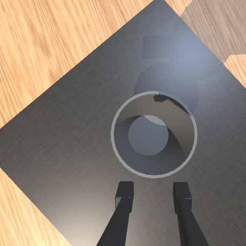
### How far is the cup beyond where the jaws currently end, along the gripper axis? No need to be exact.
165 mm.

